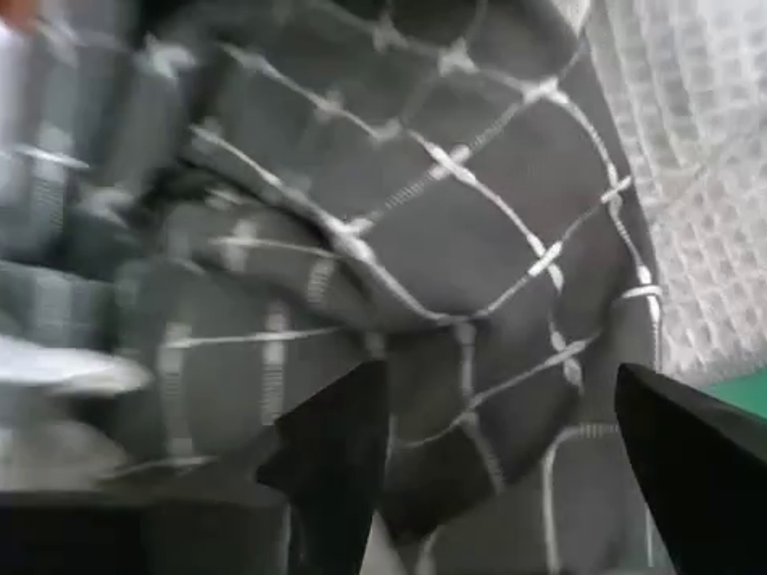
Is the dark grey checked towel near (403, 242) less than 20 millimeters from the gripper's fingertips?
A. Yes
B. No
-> B
